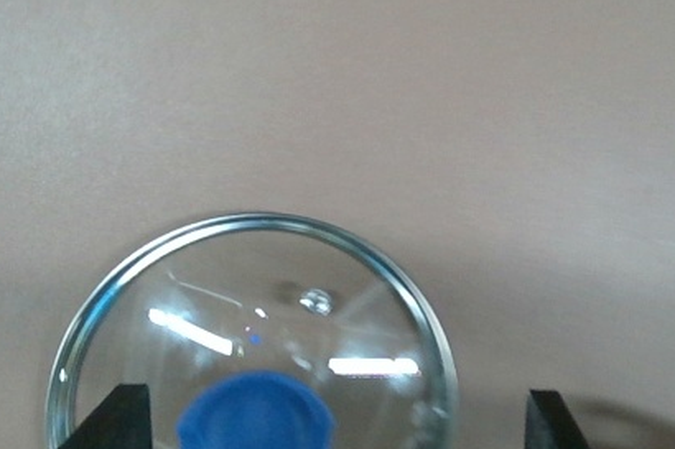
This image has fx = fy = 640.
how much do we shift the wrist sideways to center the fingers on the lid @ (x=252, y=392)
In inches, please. 1.4 inches left
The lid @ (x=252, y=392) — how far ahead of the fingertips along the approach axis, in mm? ~60 millimetres
